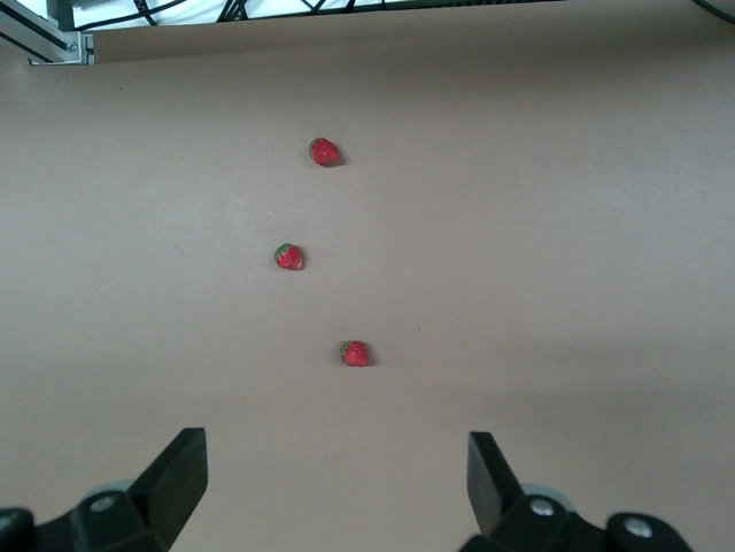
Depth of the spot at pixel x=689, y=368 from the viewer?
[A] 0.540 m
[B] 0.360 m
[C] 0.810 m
[A]
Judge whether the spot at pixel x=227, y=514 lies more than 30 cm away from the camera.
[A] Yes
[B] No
[A]
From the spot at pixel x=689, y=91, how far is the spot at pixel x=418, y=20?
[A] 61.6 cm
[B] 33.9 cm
[B]
